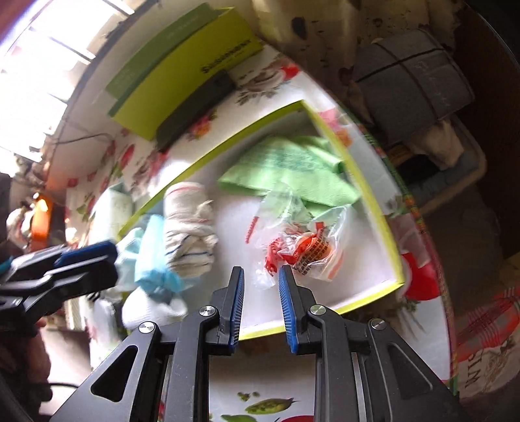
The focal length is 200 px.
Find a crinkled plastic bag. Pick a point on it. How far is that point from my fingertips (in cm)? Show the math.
Where the fingertips would meet: pixel (261, 275), depth ≈ 12.9 cm
Crinkled plastic bag: pixel (300, 241), depth ≈ 11.6 cm
Forward = object depth − fingertip depth = 11.6 − 12.9 = -1.3 cm
Right of the fingertips ≈ 2.3 cm
Down from the fingertips ≈ -2.4 cm
Total distance = √(forward² + right² + down²) = √((-1.3)² + 2.3² + (-2.4)²) = 3.6 cm
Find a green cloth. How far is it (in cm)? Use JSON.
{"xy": [300, 163], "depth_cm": 14.6}
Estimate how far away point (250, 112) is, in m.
0.210
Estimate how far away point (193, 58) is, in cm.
22.3
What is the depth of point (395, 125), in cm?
30.8
